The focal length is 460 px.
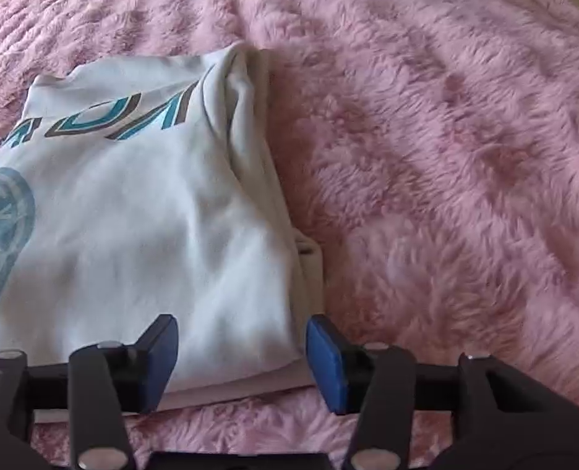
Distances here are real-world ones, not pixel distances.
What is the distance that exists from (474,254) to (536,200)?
4.5cm

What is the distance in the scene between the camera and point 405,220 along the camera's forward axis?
0.205 metres

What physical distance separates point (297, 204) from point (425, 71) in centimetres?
13.2

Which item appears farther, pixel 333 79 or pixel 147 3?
pixel 147 3

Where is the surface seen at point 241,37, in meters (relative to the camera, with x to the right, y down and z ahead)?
(-0.043, -0.189, 0.406)

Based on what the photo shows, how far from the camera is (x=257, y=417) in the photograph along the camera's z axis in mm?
162

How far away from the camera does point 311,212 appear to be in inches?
8.83

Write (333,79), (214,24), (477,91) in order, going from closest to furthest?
(477,91), (333,79), (214,24)

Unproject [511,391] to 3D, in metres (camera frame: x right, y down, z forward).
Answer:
(0.044, 0.030, 0.078)

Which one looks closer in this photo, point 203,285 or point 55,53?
point 203,285

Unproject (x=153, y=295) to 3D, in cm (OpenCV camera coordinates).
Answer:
(-5.8, 2.6, 18.8)

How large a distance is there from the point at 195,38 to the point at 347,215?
314mm

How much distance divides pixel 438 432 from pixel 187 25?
0.490 m

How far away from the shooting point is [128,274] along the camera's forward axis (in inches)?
7.69

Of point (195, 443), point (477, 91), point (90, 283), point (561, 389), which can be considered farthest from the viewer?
point (477, 91)

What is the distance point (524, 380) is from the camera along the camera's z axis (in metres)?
0.080

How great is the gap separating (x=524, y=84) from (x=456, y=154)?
0.257 ft

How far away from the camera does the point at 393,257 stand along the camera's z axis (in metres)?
0.192

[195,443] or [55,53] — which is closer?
[195,443]

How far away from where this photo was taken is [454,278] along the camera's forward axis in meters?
0.179

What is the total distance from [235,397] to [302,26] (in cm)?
31.7

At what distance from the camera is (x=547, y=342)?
0.495ft

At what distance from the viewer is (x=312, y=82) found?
29.9 centimetres
